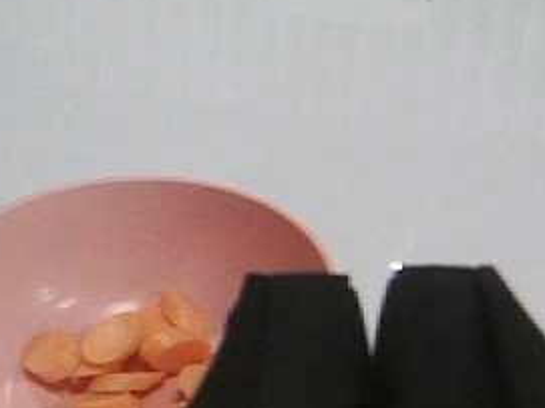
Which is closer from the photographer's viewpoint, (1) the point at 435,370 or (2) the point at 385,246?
(1) the point at 435,370

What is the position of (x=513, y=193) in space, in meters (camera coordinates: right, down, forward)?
(0.124, -0.005, 0.503)

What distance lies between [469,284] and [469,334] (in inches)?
0.42

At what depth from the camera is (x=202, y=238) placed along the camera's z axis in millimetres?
399

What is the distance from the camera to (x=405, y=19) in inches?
27.37

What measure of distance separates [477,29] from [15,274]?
0.418 metres

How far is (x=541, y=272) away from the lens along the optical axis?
1.470 feet

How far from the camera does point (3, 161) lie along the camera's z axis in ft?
1.669

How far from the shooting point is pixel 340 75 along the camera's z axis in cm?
61.0

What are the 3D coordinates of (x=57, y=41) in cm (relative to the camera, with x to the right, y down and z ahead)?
(-13.6, -10.4, 63.4)

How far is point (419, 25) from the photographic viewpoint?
0.686 m

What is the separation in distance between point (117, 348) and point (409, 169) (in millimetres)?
207

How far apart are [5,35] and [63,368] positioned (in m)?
0.332

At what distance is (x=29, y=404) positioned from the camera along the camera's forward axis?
36.3 centimetres

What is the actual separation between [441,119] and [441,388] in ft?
1.578

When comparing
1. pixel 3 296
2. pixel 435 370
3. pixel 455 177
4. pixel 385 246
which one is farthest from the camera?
pixel 455 177

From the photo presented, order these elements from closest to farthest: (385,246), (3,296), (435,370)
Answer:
(435,370) < (3,296) < (385,246)

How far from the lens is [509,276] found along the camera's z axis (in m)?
0.442

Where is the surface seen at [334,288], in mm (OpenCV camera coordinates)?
(7, 9, 113)

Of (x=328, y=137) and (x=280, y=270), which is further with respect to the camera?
(x=328, y=137)

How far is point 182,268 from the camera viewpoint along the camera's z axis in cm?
40.2

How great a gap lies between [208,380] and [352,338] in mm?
16

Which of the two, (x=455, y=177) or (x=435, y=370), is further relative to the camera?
(x=455, y=177)
